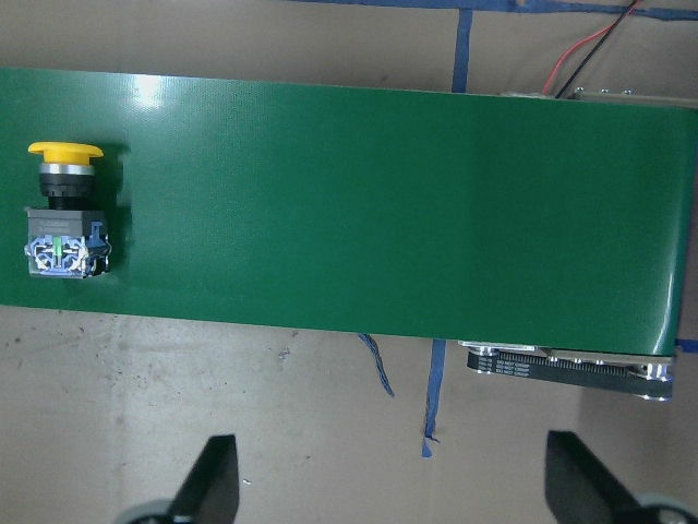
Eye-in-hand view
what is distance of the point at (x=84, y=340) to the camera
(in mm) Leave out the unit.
397
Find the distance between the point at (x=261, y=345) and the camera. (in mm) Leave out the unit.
393
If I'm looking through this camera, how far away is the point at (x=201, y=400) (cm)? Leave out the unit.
39.8
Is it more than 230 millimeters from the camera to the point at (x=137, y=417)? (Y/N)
Y
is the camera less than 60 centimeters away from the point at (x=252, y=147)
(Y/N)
Y
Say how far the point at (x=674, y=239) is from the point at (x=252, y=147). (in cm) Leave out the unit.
26.4
